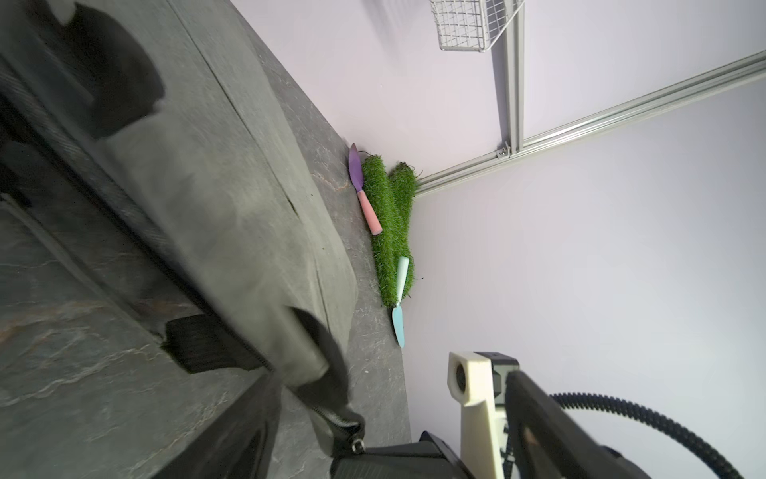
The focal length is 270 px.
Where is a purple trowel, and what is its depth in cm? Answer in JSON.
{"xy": [355, 163], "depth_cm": 63.3}
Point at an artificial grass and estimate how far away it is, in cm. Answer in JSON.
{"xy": [389, 190], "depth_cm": 68.3}
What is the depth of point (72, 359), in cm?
16.3
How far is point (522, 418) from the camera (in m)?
0.083
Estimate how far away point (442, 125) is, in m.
0.664
